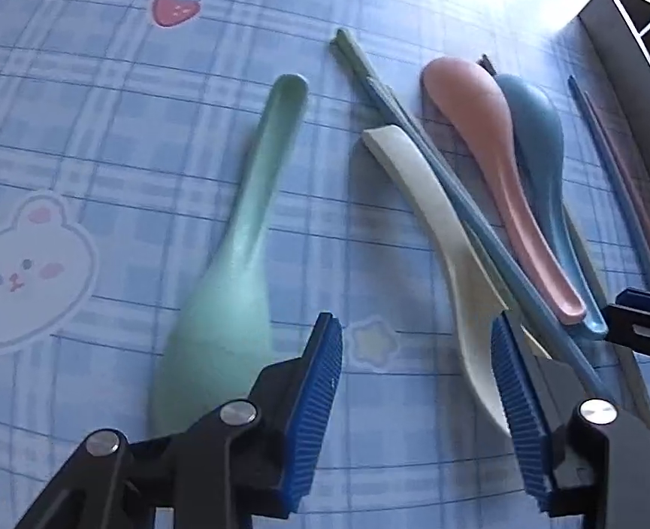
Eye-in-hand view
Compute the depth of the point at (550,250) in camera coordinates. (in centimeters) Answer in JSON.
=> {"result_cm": 18.9}
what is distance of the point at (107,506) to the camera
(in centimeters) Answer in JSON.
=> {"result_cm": 6.3}
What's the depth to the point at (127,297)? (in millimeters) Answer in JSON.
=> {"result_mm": 150}
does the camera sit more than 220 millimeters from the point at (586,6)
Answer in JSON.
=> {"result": true}
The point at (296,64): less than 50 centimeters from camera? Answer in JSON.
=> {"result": true}
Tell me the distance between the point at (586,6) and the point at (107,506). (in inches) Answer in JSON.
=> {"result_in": 15.6}
